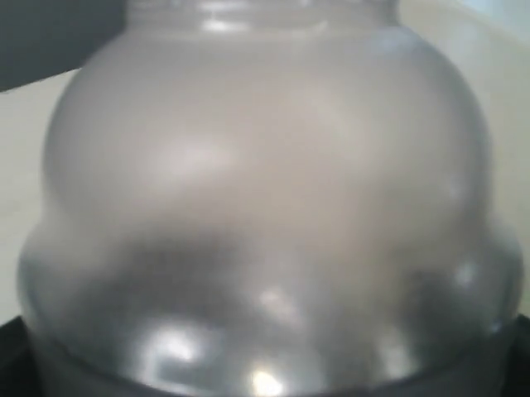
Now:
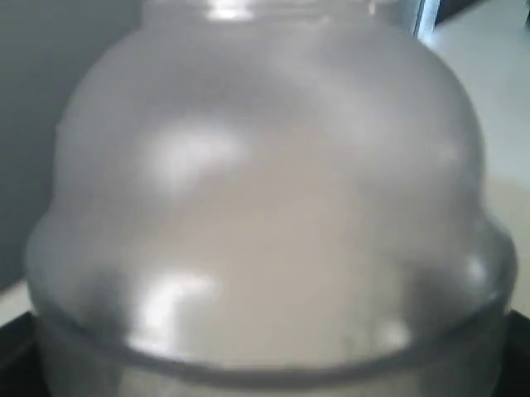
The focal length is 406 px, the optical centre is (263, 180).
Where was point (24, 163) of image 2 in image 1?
out of view
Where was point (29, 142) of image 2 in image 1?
out of view
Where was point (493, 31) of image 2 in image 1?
out of view
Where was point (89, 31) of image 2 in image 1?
out of view
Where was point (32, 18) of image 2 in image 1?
out of view
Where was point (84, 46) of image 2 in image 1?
out of view
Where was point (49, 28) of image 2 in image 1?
out of view
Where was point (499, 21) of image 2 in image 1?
out of view
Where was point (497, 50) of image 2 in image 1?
out of view
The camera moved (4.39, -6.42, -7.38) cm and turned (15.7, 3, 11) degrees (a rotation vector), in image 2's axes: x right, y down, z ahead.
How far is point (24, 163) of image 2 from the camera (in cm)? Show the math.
Match in image 1: out of view, so can't triangulate
Depth by eye ≈ 81.7 cm
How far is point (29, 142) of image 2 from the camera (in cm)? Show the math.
Match in image 1: out of view, so can't triangulate
Depth by eye ≈ 81.1 cm
